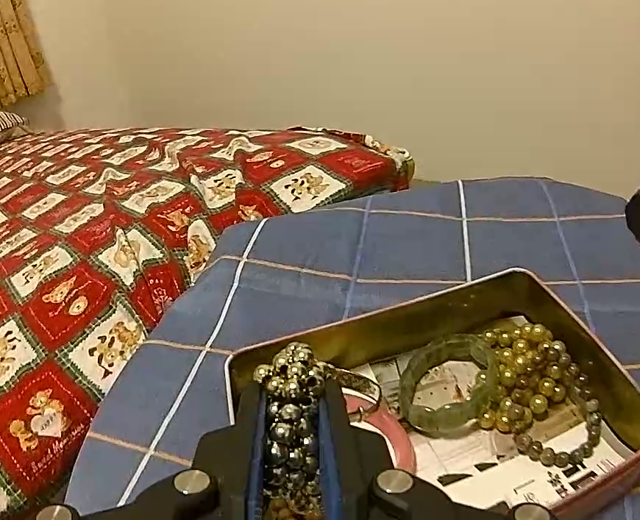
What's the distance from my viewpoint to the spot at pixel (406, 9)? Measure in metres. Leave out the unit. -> 1.26
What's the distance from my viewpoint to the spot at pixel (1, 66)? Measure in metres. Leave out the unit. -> 1.58
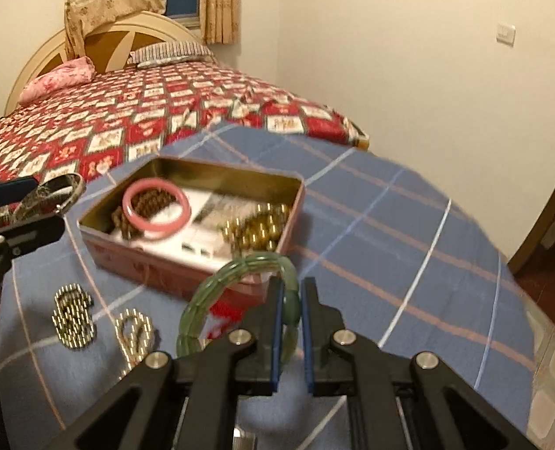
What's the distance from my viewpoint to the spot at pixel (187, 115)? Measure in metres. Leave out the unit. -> 0.54
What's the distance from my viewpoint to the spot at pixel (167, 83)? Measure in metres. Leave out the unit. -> 0.97
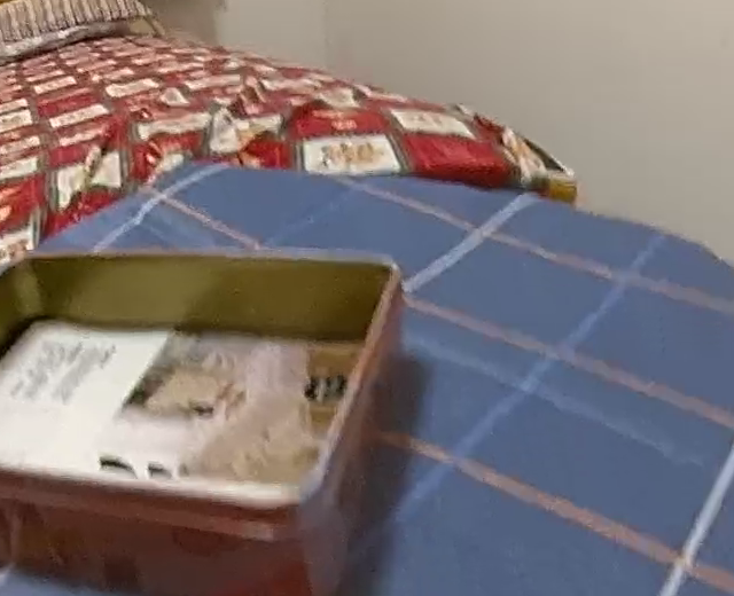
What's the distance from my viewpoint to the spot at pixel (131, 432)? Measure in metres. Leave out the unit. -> 0.28
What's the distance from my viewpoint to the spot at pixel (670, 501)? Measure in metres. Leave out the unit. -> 0.23
